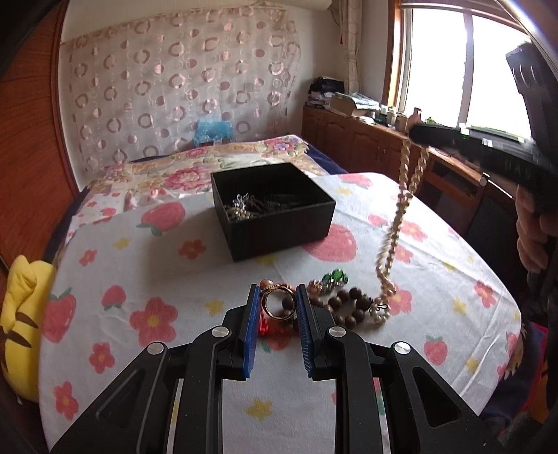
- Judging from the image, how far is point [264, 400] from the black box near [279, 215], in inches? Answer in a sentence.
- The straight-line distance between point [264, 400] and the black box near [279, 215] is 6.9 inches.
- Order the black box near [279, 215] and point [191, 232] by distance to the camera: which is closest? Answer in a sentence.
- Of point [191, 232] and the black box near [279, 215], the one nearer the lens is the black box near [279, 215].
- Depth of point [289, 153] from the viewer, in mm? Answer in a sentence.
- In this image, the depth of point [289, 153] is roughly 1294 millimetres.
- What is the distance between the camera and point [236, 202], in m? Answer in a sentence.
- The range from the camera to point [236, 202] is 0.298 metres.
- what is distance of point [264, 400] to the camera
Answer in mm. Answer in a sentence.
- From the viewpoint of this photo, point [264, 400] is 132 millimetres away.
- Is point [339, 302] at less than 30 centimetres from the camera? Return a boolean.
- true
